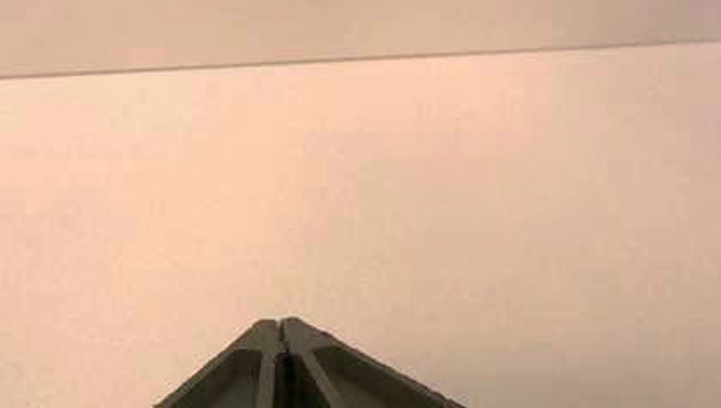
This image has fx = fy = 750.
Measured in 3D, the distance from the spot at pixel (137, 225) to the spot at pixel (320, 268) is 14.1 centimeters.
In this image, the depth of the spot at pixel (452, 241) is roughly 60.6 centimeters.
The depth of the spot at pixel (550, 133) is 70.1 centimeters.
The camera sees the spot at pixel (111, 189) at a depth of 56.2 centimeters.
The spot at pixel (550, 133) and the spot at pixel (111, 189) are 38.7 centimeters apart.
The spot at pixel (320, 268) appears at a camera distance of 56.1 centimeters.
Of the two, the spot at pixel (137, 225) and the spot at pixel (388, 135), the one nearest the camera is the spot at pixel (137, 225).
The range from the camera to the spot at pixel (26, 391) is 45.1 centimeters.
